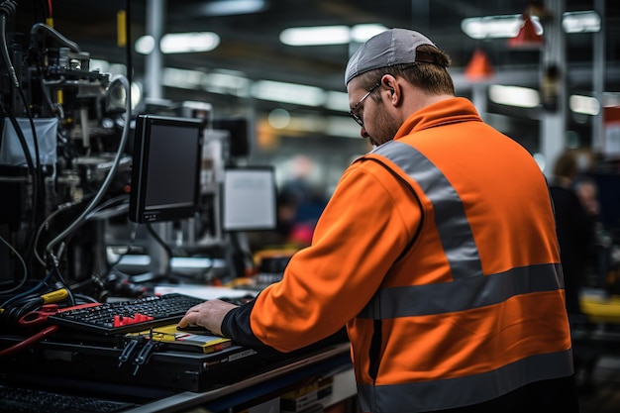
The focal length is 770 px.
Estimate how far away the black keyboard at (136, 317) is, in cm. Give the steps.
Edge pixels: (53, 324), (203, 302)
Real span ≈ 34.4 cm
Span in pixels = √((203 - 53)² + (324 - 302)²) = 152 px
Depth = focal length × real span / span in pixels = 770 × 34.4 / 152 = 174.3 cm
